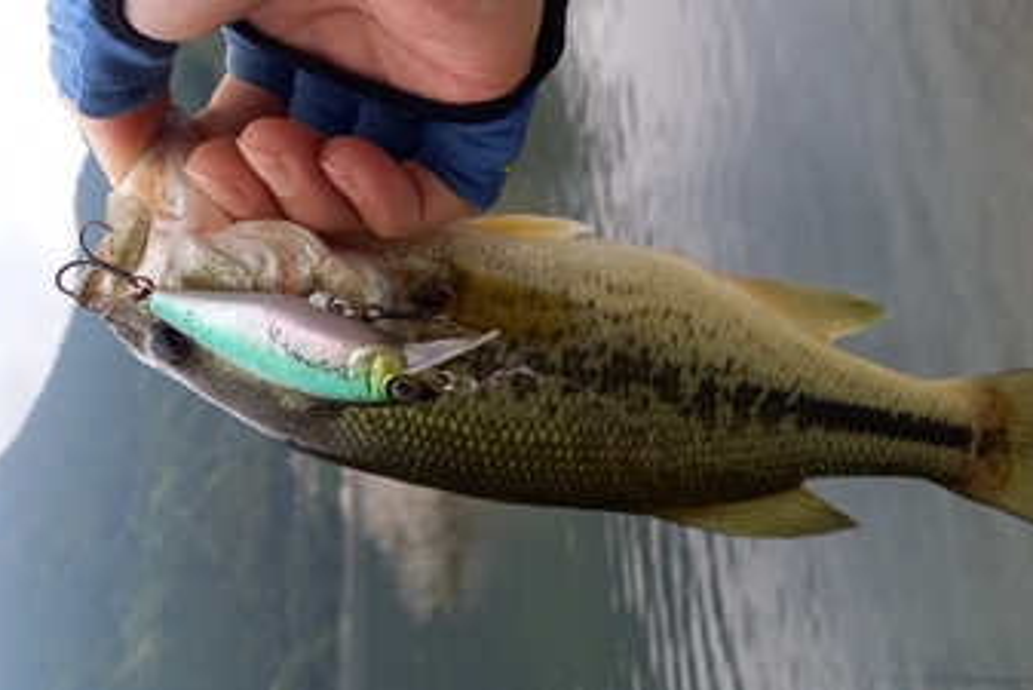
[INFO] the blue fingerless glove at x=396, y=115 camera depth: 43 cm.
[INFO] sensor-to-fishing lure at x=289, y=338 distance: 38 cm.
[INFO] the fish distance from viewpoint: 46 cm.
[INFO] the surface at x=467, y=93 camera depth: 42 cm.
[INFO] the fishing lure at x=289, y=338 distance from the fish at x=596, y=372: 11 cm.
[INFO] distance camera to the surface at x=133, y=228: 43 cm.
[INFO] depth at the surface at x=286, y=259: 42 cm.
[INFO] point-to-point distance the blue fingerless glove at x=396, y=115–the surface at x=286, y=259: 5 cm.
